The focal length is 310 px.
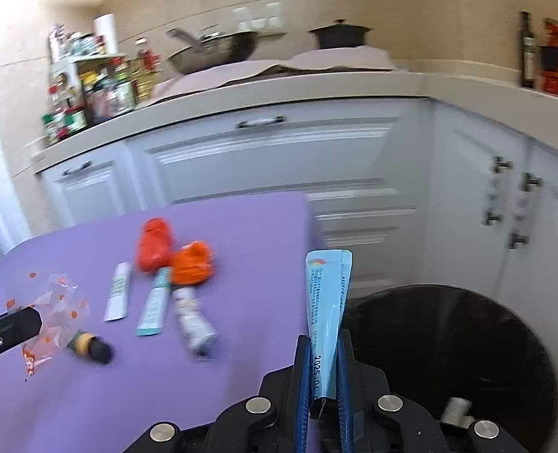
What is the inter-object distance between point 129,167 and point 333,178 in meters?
0.572

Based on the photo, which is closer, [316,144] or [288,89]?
[288,89]

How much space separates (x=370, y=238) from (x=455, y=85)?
19.93 inches

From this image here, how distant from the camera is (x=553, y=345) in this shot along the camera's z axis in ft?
0.863

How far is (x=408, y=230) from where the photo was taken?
2.776 ft

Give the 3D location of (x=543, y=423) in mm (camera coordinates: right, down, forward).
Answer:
(252, 186, 173)

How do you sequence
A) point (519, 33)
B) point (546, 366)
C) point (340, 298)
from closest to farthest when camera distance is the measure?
point (340, 298), point (546, 366), point (519, 33)

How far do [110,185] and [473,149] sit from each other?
93.6 centimetres

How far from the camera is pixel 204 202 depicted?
0.516 m

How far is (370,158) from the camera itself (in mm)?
760

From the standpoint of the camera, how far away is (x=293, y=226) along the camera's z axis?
15.50 inches

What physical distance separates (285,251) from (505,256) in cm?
35.8

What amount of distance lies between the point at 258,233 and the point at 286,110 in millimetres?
439

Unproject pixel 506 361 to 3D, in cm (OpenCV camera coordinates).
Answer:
(27.4, 15.8, 27.7)

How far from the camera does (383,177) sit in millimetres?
781

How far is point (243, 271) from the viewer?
32.4 centimetres

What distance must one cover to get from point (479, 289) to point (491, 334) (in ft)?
0.762

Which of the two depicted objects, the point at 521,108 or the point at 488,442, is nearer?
the point at 488,442

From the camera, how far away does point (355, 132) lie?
2.401 ft

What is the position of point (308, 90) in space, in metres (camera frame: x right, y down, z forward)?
(0.060, -0.320, 0.678)

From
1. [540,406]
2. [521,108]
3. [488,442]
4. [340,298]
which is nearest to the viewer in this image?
[488,442]

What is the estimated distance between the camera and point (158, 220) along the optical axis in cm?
37.7

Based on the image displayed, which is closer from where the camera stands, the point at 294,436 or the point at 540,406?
the point at 294,436
